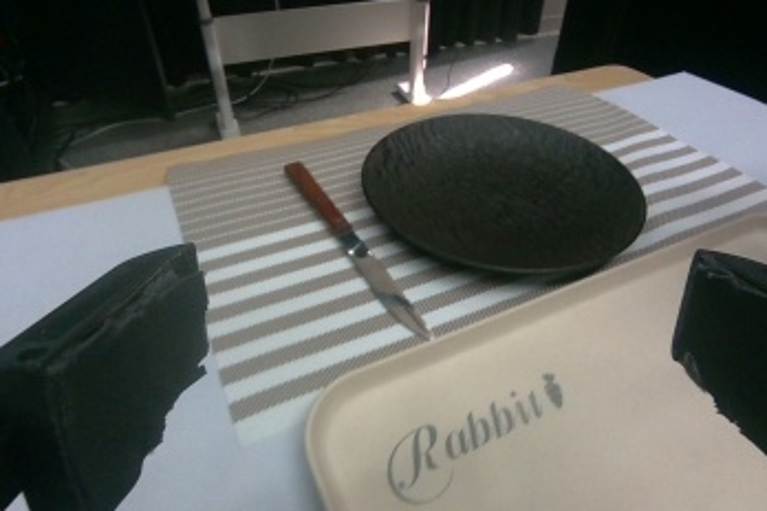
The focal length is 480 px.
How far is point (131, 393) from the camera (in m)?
0.068
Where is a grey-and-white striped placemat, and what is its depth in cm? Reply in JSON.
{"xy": [303, 327], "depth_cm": 27.8}
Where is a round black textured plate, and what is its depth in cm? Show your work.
Position in the image: (490, 186)
Edge pixels: (365, 166), (642, 221)
Span in the image = √((642 − 365)² + (221 − 166)²) = 282 px
Physical span ≈ 20.2 cm
Distance from the camera = focal length × physical span ÷ span in the image = 480 × 20.2 ÷ 282 = 34.4 cm
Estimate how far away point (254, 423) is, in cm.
23.2
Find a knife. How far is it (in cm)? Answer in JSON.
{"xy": [369, 267], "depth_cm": 31.2}
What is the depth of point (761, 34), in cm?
101.0
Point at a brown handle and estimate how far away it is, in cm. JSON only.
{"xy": [298, 175], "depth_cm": 38.4}
